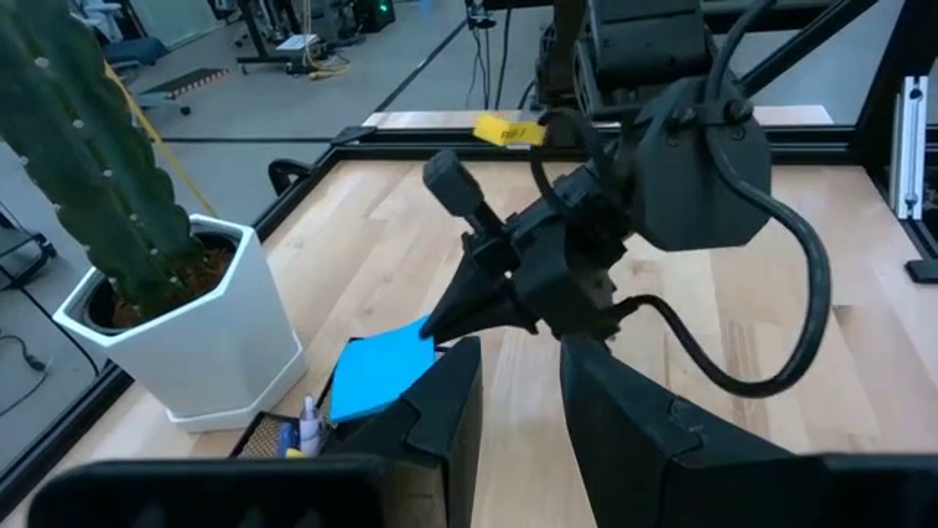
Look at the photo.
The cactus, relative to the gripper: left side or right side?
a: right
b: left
b
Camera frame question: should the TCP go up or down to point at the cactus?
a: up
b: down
a
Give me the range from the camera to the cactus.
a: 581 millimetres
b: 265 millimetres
b
